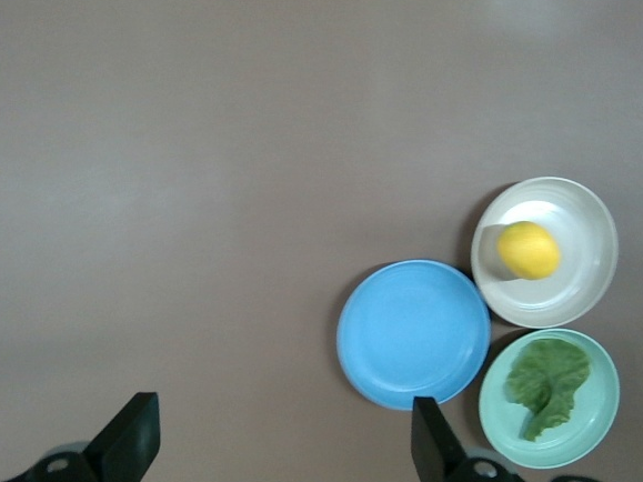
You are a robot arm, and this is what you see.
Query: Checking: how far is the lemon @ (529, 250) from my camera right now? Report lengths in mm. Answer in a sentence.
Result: I'd say 509 mm.
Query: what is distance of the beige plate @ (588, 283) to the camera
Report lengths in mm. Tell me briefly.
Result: Close to 565 mm.
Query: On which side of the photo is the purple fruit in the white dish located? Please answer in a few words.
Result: Right side, but the fruit is yellow
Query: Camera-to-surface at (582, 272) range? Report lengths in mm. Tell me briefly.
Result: Depth: 568 mm.
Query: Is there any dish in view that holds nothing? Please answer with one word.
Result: Yes
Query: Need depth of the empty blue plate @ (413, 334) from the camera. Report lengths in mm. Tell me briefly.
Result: 560 mm from the camera.
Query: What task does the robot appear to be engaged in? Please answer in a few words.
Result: Sorting food items onto plates
